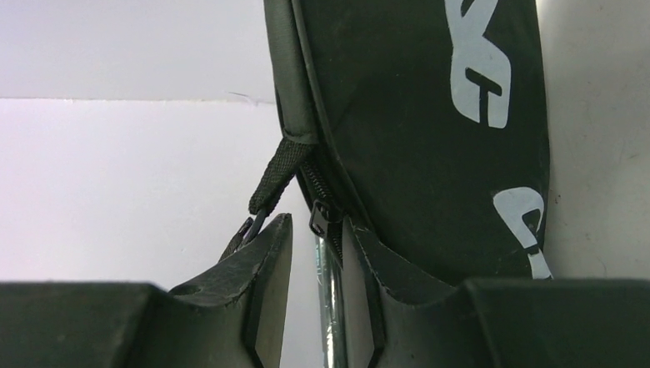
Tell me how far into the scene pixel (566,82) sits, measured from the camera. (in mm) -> 250
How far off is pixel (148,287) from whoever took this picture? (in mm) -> 34
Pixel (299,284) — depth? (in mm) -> 718
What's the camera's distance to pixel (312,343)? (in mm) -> 694
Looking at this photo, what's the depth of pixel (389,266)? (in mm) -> 90
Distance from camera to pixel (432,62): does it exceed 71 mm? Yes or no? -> Yes
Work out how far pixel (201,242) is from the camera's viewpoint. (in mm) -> 689
